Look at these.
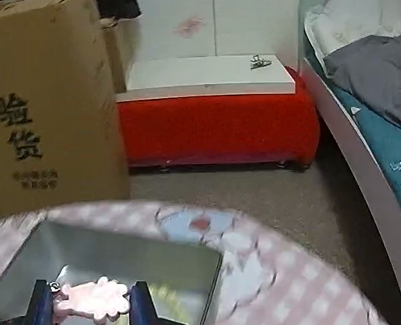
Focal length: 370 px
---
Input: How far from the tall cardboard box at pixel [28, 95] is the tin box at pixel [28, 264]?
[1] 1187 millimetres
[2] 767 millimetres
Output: 2
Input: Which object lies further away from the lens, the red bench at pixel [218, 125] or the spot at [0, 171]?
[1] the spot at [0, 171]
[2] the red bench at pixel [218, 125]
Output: 2
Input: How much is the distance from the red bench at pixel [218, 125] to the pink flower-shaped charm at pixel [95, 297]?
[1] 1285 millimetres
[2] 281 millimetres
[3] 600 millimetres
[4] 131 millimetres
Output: 1
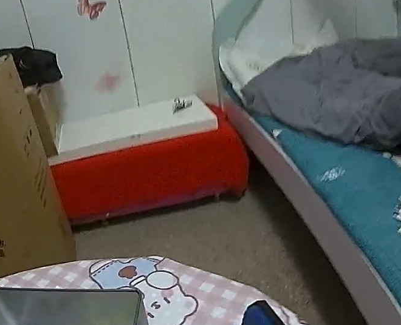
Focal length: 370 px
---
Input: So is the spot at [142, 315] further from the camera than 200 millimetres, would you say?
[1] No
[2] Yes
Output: 2
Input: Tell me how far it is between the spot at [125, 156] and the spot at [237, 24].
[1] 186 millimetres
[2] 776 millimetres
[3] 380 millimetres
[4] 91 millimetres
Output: 2
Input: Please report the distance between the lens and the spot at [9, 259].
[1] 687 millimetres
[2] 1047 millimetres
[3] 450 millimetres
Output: 2
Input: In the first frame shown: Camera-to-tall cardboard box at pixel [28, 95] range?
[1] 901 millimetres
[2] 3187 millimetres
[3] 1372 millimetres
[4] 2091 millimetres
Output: 1
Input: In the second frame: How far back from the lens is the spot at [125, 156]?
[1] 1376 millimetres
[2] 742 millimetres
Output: 1
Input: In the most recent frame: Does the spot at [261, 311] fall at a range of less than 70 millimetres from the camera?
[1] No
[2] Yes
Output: 1
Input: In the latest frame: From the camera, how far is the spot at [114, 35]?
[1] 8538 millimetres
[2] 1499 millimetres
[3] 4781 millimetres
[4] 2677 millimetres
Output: 2
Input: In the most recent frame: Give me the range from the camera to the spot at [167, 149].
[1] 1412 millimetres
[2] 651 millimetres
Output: 1
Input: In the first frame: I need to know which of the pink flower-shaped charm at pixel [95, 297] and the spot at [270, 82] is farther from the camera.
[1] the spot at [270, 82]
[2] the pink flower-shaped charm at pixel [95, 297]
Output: 1
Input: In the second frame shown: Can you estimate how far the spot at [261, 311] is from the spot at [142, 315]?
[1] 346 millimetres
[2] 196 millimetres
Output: 2
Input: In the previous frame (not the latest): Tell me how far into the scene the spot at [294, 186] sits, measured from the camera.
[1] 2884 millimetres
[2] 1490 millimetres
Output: 2
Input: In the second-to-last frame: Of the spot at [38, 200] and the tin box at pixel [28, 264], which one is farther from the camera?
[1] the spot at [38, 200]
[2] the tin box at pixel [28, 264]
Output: 1
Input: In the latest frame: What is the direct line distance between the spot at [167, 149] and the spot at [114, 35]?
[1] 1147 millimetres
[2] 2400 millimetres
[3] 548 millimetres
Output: 3
